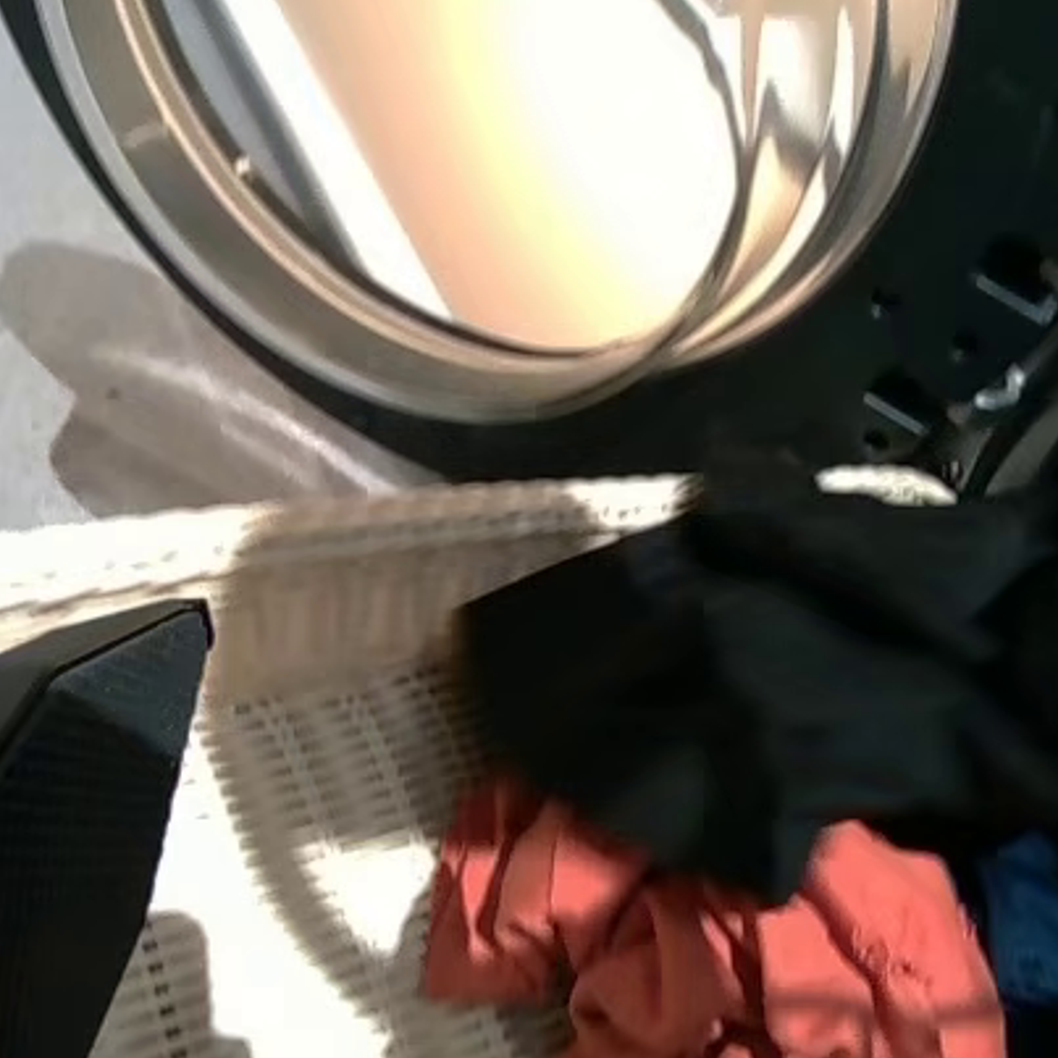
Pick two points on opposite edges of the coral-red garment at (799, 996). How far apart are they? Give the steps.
Real size ≈ 15.3 cm
Edges: (428, 950), (1001, 1022)
Apparent size = √((1001 - 428)² + (1022 - 950)²) = 578 px
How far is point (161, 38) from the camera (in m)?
0.322
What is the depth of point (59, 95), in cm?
33.6
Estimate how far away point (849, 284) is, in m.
0.351
